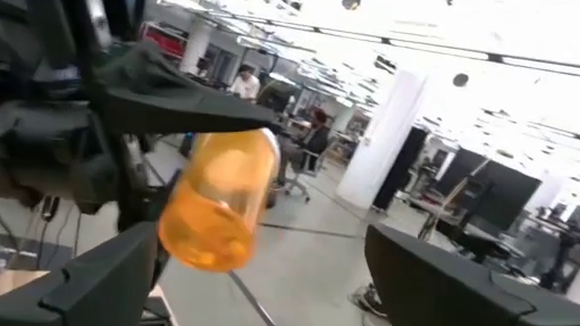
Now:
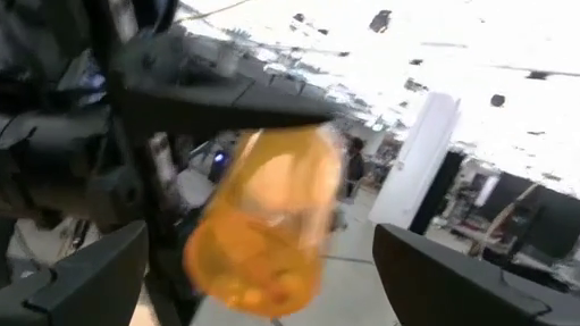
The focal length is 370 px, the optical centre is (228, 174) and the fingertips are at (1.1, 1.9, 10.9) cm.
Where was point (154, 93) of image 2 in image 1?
[130, 99]
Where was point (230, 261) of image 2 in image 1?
[190, 232]
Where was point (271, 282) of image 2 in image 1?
[222, 247]
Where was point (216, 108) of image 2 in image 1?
[179, 112]
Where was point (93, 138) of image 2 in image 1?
[76, 130]
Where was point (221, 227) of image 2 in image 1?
[185, 207]
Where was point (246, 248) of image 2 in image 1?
[203, 222]
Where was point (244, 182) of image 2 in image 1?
[202, 172]
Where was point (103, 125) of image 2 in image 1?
[85, 120]
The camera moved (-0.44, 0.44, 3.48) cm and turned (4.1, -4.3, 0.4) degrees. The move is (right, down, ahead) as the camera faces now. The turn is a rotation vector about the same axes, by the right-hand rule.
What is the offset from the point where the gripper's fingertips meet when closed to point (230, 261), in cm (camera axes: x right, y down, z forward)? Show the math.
Same point in image 1: (190, 232)
Lens distortion: small
Without the rotation = (190, 232) rotated by (-4.1, 4.3, -0.4) degrees = (218, 259)
Parallax in x = 218 - 230 = -12 px
Pixels from centre = 218 - 228 = -10 px
Depth = (focal length * move right - pixels from centre * move ahead) / parallax = (370 * (-0.44) - (-10) * 3.48) / (-12) = (-162.8 - (-34.8)) / (-12) = -128 / (-12) = 10.7 cm
Right of the camera = (x - centre x) * depth / focal length = (230 - 228) * 10.7 / 370 = 0.1 cm
Down from the camera = (y - centre y) * depth / focal length = (261 - 174) * 10.7 / 370 = 2.5 cm
Offset = (right, down, depth) - fingertips = (0.1, 2.5, 10.7) - (1.1, 1.9, 10.9) = (-1.0, 0.6, -0.2) cm
Would the fingertips close on that exact spot? yes
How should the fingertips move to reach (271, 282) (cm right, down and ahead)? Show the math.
Same point in image 1: (222, 247)
Lens distortion: small
Without the rotation = (222, 247) rotated by (-4.1, 4.3, -0.4) degrees = (251, 275)
Parallax in x = 251 - 271 = -20 px
Pixels from centre = 251 - 228 = 23 px
Depth = (focal length * move right - pixels from centre * move ahead) / parallax = (370 * (-0.44) - 23 * 3.48) / (-20) = (-162.8 - 80.04) / (-20) = -242.84 / (-20) = 12.1 cm
Right of the camera = (x - centre x) * depth / focal length = (271 - 228) * 12.1 / 370 = 1.4 cm
Down from the camera = (y - centre y) * depth / focal length = (282 - 174) * 12.1 / 370 = 3.5 cm
Offset = (right, down, depth) - fingertips = (1.4, 3.5, 12.1) - (1.1, 1.9, 10.9) = (0.3, 1.6, 1.2) cm
Would the fingertips close on that exact spot? no
